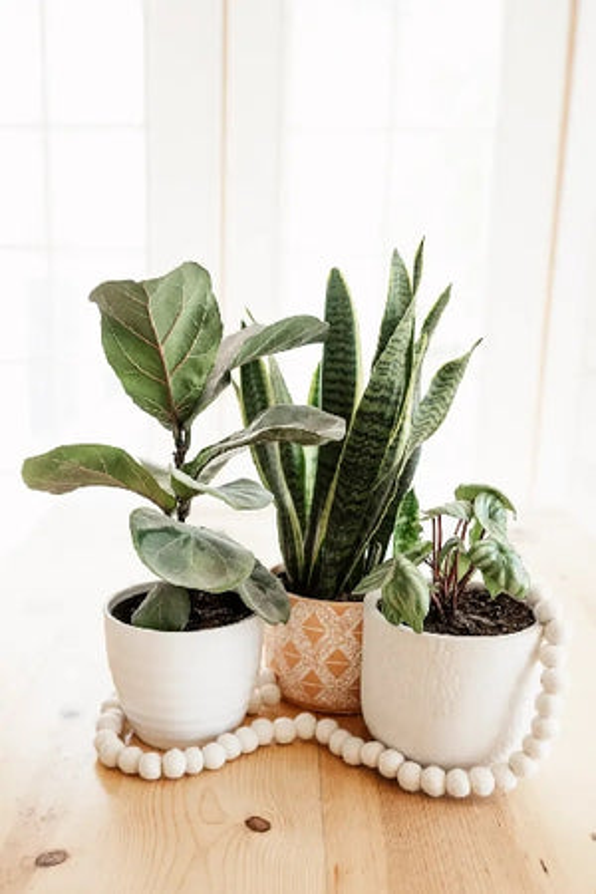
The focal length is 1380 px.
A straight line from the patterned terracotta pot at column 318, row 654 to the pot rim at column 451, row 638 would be 0.6 ft long.
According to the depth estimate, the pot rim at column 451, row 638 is 3.8 ft from the camera.
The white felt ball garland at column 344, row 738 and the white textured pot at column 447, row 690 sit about 0.4 ft from each other.
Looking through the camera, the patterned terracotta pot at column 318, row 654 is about 4.3 ft away.
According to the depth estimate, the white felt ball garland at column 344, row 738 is 4.1 ft from the camera.
